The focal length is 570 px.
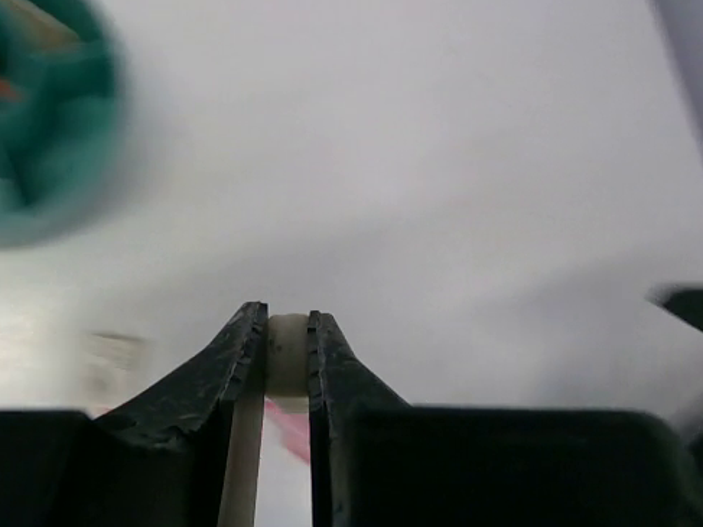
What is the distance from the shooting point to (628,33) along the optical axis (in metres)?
0.621

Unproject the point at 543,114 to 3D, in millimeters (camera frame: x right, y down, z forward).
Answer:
(181, -141, 549)

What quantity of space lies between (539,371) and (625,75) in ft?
1.091

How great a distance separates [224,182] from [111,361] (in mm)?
144

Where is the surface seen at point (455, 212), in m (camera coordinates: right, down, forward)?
(0.087, -0.043, 0.487)

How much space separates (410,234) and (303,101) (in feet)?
0.442

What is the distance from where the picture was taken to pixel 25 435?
3.2 centimetres

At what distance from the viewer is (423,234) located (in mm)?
469

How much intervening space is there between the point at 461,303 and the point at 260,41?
26.3 centimetres

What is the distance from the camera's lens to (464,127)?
503 millimetres

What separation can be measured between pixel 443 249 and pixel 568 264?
140mm

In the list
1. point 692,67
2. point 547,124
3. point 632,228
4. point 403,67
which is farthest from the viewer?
point 692,67

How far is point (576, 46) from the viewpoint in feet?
1.909

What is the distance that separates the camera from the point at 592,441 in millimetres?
34

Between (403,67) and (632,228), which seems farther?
(632,228)

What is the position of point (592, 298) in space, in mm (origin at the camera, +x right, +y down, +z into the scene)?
(226, 32, 549)

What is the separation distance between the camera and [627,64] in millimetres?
613

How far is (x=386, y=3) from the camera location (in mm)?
481

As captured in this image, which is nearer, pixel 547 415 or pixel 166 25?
pixel 547 415

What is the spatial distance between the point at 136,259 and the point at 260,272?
0.282ft

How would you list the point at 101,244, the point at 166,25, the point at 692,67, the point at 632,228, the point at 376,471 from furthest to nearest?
1. the point at 692,67
2. the point at 632,228
3. the point at 166,25
4. the point at 101,244
5. the point at 376,471

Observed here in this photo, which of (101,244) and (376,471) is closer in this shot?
(376,471)

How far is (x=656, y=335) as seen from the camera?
0.584m
